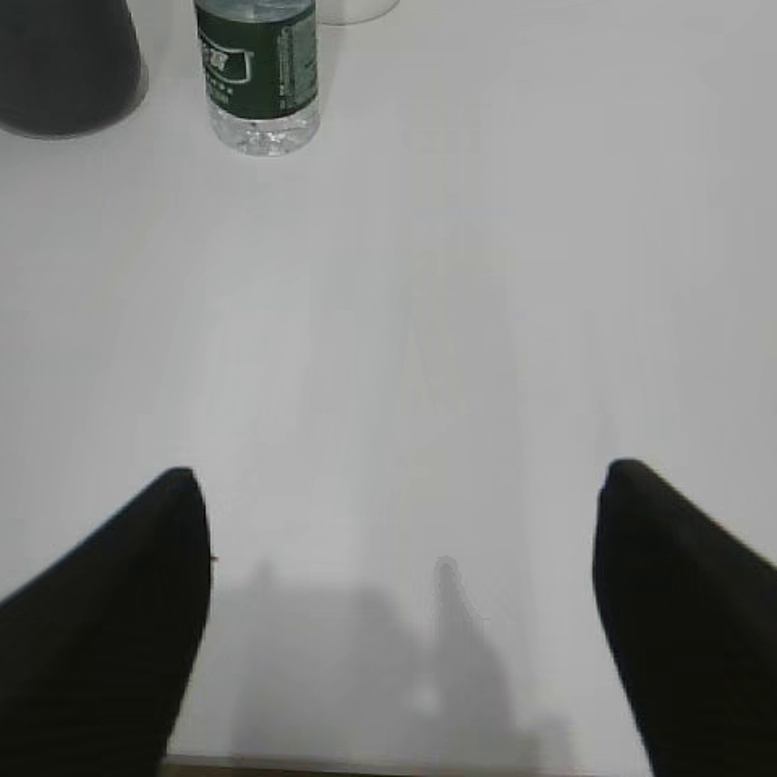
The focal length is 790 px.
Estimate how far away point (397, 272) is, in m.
0.37
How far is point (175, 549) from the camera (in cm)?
10.1
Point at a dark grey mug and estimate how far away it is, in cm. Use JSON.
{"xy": [42, 67], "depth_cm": 37.4}
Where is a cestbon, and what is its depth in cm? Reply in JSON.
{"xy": [256, 73], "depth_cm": 36.9}
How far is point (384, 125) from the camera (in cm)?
43.2
